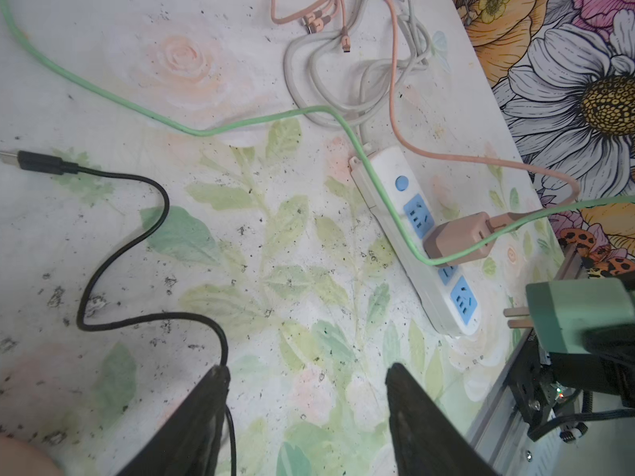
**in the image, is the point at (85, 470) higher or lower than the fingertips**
lower

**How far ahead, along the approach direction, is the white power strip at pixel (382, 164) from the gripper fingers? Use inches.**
7.2 in

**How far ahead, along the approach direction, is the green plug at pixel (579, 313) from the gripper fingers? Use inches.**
2.2 in

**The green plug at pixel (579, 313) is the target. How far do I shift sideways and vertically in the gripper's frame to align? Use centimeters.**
right: 15.9 cm and down: 2.3 cm

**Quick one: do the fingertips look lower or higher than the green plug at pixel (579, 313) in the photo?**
lower

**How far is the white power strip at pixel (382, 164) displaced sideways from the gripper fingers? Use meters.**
right: 0.072 m

